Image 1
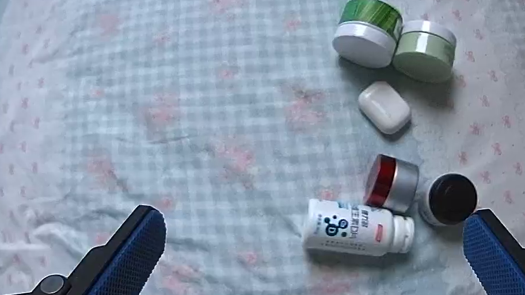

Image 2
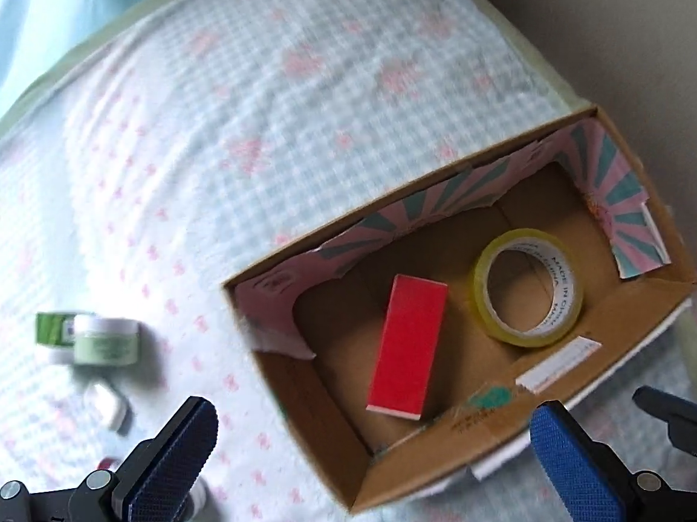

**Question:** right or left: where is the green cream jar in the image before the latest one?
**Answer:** right

